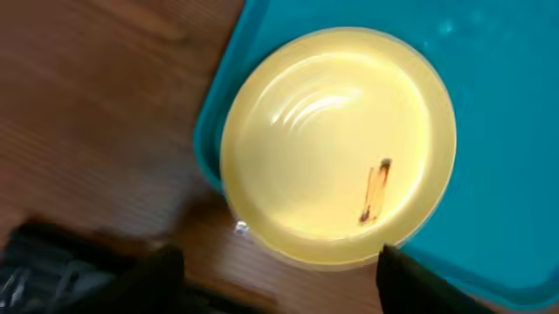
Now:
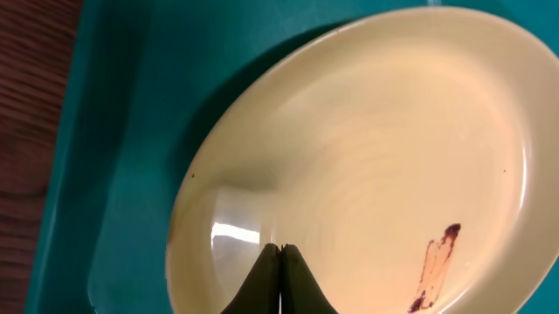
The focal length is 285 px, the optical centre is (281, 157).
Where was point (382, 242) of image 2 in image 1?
[373, 130]
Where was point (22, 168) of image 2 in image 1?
[202, 58]
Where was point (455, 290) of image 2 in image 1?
[421, 179]
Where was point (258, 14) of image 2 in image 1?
out of view
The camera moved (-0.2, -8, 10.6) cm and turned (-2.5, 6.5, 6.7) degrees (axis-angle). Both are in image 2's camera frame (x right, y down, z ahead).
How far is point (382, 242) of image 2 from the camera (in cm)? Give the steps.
Same point in image 1: (373, 130)
Lens distortion: small
With the camera's turn undone = (373, 130) rotated by (2.5, -6.5, -6.7) degrees = (335, 110)
Disparity in y = 110 - 242 = -132 px
Pixels from centre = 110 - 157 = -47 px
Depth = (focal length · move down - pixels from centre · move ahead) / disparity = (285 · (-8) - (-47) · 10.6) / (-132) = (-2280 - (-498.2)) / (-132) = -1781.8 / (-132) = 13.5 cm
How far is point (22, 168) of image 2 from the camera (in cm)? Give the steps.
Same point in image 1: (202, 58)
Lens distortion: small
With the camera's turn undone = (202, 58) rotated by (2.5, -6.5, -6.7) degrees = (152, 52)
Disparity in x = 152 - 22 = 130 px
Pixels from centre = 152 - 281 = -129 px
Depth = (focal length · move right - pixels from centre · move ahead) / disparity = (285 · (-0.2) - (-129) · 10.6) / 130 = (-57 - (-1367.4)) / 130 = 1310.4 / 130 = 10.1 cm
